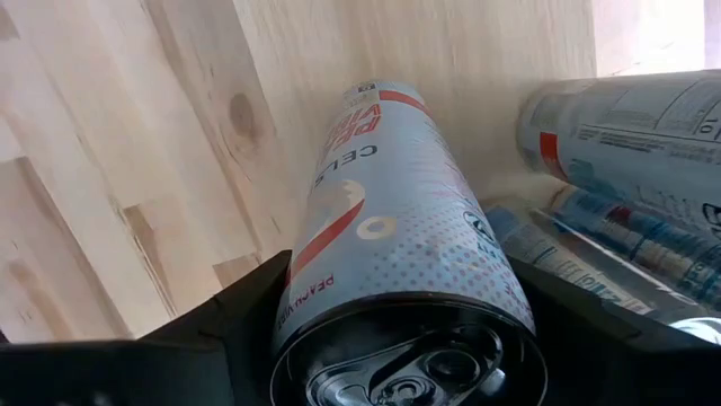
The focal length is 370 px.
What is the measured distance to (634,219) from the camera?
17.8 cm

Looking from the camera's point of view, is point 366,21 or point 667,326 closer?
point 667,326

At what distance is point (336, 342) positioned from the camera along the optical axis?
0.217ft

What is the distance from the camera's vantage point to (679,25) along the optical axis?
10.05 inches

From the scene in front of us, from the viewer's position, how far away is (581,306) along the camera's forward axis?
7.1 cm

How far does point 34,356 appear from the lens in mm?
35

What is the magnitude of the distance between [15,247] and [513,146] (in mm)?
368

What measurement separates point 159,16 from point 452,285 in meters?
0.266

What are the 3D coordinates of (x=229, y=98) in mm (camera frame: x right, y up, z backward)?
(-96, 72, -253)

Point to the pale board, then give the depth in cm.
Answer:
(170, 148), 26.0 cm

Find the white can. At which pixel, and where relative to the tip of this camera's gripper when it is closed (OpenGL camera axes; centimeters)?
[394, 214], offset (-0.5, 1.6, 3.1)

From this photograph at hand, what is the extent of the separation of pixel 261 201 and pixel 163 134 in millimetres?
82

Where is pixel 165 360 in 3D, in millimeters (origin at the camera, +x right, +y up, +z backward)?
(-25, -19, -44)

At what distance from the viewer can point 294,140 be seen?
0.723 ft

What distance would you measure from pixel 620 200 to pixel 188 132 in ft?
0.855

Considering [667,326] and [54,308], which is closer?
[667,326]

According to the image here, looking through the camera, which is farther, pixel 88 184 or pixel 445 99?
pixel 88 184

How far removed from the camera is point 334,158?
11.6 centimetres

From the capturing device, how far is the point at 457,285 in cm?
6.5
